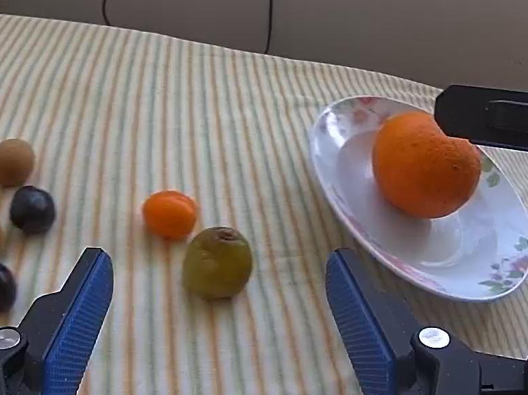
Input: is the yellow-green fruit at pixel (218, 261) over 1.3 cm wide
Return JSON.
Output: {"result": true}
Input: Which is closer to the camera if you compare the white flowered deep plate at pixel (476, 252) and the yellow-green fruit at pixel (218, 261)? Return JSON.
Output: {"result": "yellow-green fruit"}
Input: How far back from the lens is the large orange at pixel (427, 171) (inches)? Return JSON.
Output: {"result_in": 8.9}
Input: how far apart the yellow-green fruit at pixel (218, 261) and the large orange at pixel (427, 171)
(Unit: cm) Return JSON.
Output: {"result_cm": 13.5}
